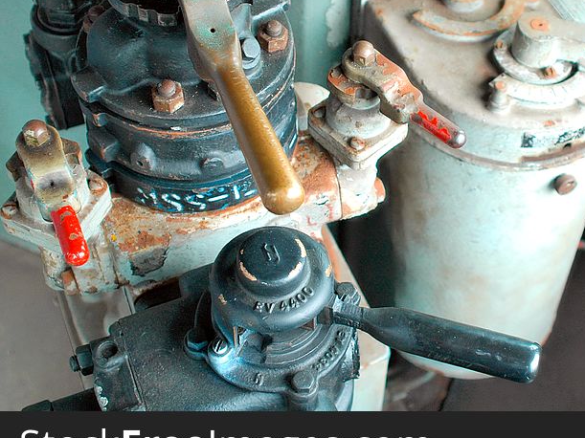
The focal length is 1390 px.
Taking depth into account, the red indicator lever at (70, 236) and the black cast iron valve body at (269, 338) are 5.7 inches apart.
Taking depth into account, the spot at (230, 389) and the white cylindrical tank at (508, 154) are 12.9 inches apart.
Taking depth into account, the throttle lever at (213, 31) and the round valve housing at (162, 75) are 3.8 inches apart.
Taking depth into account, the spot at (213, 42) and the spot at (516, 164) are 14.7 inches apart.
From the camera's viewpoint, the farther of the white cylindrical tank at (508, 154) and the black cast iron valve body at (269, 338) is the white cylindrical tank.
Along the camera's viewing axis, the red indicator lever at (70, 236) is 35.7 inches out.
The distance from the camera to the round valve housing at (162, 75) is 36.4 inches.
